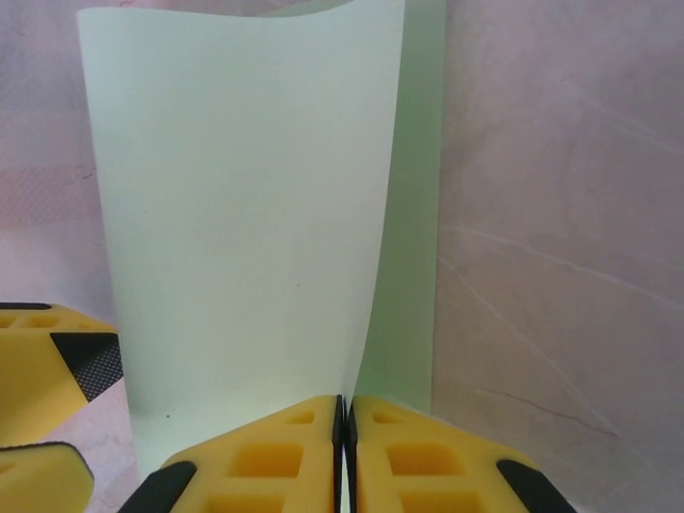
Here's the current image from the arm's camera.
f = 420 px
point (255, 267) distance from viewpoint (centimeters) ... 11
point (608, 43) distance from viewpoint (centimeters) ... 6
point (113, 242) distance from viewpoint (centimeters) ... 15
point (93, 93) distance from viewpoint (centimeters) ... 14
